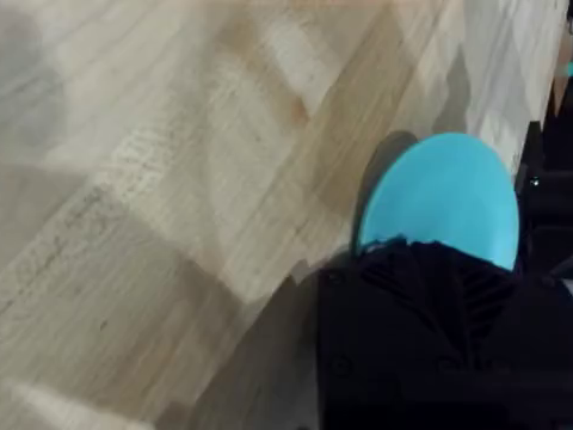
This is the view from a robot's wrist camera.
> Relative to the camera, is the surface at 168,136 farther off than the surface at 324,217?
No.
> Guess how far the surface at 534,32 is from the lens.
About 504 mm.
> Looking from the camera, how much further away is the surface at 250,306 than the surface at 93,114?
About 42 mm.
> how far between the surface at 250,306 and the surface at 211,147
About 52 mm.
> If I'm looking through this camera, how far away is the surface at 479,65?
About 333 mm.
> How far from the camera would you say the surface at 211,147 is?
About 126 mm.
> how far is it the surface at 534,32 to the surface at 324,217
About 484 mm.
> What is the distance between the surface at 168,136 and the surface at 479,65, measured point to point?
About 299 mm.
